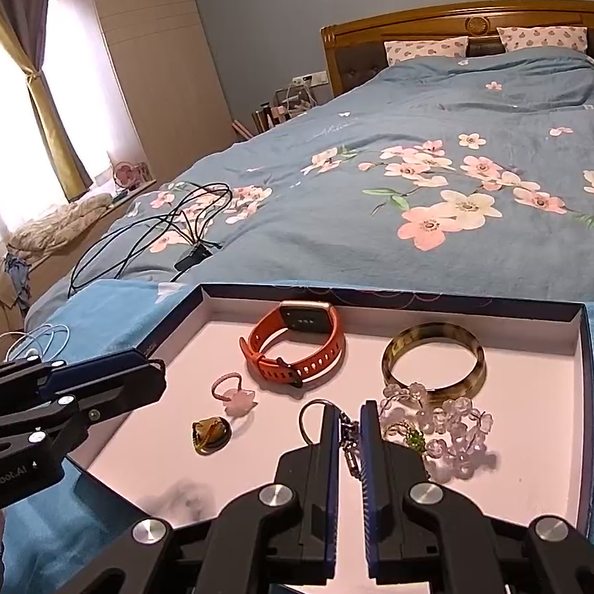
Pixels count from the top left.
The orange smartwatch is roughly 67 mm across.
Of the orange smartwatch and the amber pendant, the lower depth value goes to the amber pendant.
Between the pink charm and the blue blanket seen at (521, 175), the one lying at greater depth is the blue blanket.
